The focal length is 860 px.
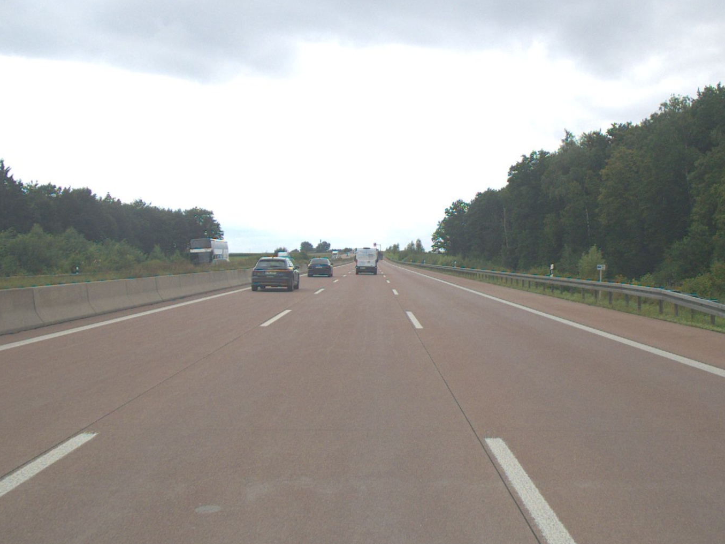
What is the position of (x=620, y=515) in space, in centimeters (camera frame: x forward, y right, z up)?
(524, 158, -143)

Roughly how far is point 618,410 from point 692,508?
11.6 ft

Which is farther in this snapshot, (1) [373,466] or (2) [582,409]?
(2) [582,409]

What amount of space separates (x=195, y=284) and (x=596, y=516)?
31367 millimetres

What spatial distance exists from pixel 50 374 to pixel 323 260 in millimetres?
54902

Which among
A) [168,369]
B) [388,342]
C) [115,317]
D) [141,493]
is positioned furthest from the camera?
[115,317]

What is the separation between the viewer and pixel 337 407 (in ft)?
29.6

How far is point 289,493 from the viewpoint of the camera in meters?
5.76

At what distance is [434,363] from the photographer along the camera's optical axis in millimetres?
12817

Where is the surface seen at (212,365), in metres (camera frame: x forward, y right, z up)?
(12.44, -2.13, -1.26)

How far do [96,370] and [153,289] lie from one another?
56.9 feet

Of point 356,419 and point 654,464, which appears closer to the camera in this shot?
point 654,464

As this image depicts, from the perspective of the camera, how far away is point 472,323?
20845 millimetres

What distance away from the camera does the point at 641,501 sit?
5.42 meters

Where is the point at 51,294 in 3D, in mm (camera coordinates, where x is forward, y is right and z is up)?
(19882, -6961, -487)

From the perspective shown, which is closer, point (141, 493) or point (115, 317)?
point (141, 493)

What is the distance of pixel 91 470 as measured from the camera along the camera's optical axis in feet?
20.9

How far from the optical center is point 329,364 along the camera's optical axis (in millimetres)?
12591

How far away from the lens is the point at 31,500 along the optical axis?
223 inches

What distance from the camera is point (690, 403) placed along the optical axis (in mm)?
9200

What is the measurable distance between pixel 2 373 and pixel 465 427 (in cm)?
664

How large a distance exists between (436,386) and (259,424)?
3010 mm

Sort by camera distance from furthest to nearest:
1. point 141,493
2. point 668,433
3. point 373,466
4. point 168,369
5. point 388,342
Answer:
point 388,342 > point 168,369 > point 668,433 > point 373,466 > point 141,493
